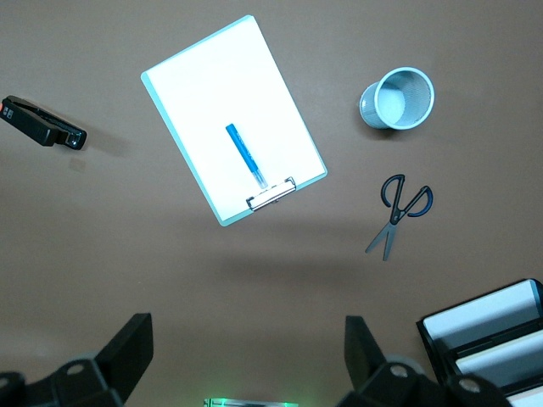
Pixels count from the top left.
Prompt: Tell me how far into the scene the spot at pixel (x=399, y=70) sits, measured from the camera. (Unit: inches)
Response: 18.6 in

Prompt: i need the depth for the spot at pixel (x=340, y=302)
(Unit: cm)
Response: 63.8 cm

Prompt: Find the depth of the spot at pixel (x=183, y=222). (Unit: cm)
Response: 61.7 cm

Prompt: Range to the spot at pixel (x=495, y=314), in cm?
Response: 62.0 cm

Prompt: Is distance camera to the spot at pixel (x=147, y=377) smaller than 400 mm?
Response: No

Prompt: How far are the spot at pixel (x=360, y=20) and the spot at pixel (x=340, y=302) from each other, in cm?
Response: 51.2 cm

